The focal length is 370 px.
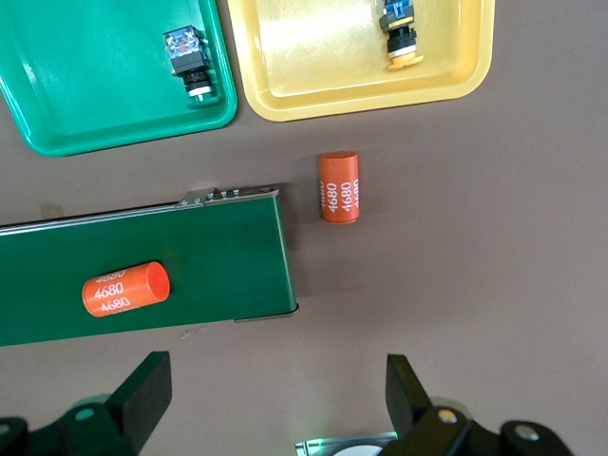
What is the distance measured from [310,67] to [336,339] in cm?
37.9

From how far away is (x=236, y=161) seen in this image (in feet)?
1.491

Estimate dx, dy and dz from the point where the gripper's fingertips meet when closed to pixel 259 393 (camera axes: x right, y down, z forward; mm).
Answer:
(-66, 209, 435)

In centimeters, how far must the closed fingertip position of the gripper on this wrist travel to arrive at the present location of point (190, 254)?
29.2

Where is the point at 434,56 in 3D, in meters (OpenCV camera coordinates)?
(0.143, -0.193, 0.407)

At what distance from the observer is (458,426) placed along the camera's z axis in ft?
0.328

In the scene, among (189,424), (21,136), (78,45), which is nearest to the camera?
(78,45)

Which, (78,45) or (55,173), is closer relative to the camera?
(78,45)

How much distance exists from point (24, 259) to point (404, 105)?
48.1 cm

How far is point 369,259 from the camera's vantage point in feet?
1.655

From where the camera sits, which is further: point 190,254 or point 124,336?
point 124,336

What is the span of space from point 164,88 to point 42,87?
0.464 ft

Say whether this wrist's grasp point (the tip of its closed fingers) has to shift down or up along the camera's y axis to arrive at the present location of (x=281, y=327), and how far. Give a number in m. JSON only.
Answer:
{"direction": "down", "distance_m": 0.086}

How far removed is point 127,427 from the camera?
0.114 m

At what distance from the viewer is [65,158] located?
452mm

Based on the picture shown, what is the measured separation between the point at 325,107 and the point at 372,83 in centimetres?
6.4

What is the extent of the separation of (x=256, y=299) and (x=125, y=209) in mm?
211

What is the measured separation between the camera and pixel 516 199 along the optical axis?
1.543 feet

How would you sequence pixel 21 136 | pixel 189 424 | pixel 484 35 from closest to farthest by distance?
pixel 484 35 → pixel 21 136 → pixel 189 424

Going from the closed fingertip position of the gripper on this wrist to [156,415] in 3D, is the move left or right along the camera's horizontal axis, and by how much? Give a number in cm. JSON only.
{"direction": "left", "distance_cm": 4.5}

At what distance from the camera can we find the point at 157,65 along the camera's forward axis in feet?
1.350

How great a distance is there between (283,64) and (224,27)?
0.242 feet

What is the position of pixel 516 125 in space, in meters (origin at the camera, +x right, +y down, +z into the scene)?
(0.250, -0.124, 0.435)

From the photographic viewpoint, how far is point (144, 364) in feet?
0.447

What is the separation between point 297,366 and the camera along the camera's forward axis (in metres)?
0.576

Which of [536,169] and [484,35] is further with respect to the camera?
[536,169]

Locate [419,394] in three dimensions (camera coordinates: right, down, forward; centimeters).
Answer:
(3.6, 5.3, 11.7)
